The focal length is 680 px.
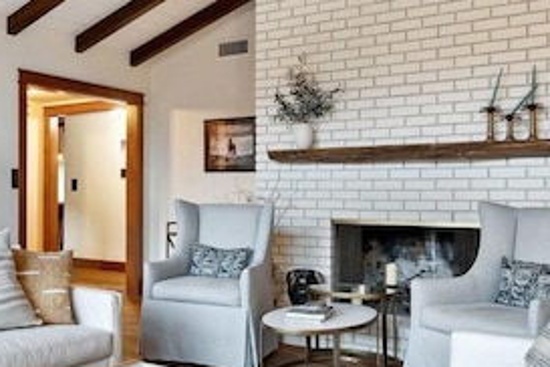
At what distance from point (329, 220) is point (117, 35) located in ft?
8.56

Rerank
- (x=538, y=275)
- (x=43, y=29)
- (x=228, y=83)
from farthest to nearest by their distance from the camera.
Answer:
(x=228, y=83) → (x=43, y=29) → (x=538, y=275)

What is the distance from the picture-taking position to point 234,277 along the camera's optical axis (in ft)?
13.9

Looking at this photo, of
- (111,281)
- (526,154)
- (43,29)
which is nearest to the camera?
(526,154)

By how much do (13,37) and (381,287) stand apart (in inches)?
131

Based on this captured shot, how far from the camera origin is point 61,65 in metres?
5.58

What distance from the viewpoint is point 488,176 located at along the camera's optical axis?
465cm

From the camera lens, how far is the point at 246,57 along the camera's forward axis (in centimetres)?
630

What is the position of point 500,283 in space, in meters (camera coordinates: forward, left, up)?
(3.67, -1.14, -0.52)

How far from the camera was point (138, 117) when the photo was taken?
262 inches

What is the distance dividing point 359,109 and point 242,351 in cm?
204

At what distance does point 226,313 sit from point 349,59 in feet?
7.14

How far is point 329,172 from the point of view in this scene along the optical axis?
5.11 metres

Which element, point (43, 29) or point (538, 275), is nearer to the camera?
point (538, 275)

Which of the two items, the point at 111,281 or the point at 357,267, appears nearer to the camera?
the point at 357,267

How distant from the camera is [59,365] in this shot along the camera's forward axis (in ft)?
9.34

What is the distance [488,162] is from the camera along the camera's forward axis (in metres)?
4.64

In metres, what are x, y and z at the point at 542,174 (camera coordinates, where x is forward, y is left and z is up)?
(4.51, -1.65, 0.05)

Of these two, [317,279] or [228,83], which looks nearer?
[317,279]

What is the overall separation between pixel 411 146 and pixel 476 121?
432 mm

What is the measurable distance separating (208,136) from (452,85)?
2.50 metres

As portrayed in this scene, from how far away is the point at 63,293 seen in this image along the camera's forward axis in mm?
3162

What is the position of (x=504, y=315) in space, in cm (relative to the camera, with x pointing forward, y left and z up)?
(332, -105, -62)
